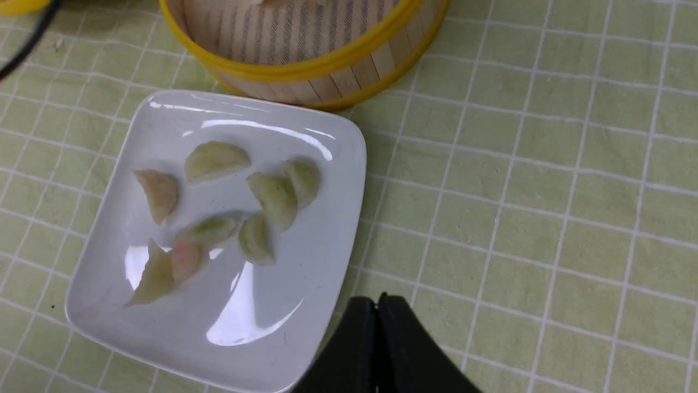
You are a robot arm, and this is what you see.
Q: Estimate depth: the spot at pixel (369, 365). Give it in cm.
A: 8.8 cm
Q: Which one is closer up, the spot at pixel (56, 34) or the spot at pixel (409, 154)?
A: the spot at pixel (409, 154)
Q: 80 cm — is the spot at pixel (148, 50) closer than that to the camera?
A: yes
Q: Distance of the spot at pixel (351, 183) from the lens, in cm?
A: 40.8 cm
